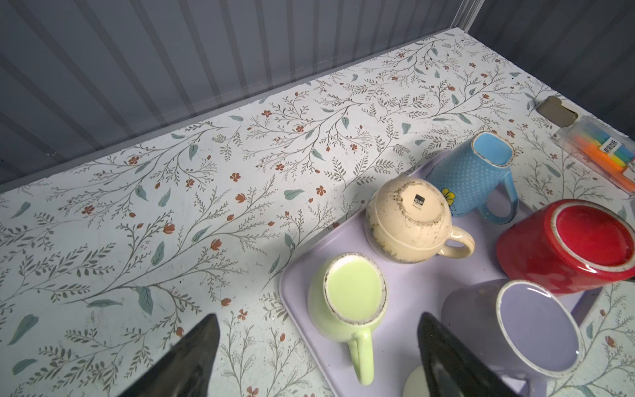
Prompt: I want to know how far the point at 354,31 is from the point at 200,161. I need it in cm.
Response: 42.7cm or so.

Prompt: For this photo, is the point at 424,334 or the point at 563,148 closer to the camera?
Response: Pretty sure it's the point at 424,334.

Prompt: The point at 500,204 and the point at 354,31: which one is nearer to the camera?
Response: Closer: the point at 500,204

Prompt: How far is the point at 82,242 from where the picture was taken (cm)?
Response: It's roughly 30.7cm from the lens.

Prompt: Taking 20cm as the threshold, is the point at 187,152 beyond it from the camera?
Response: yep

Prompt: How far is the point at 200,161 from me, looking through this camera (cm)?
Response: About 37.8cm.

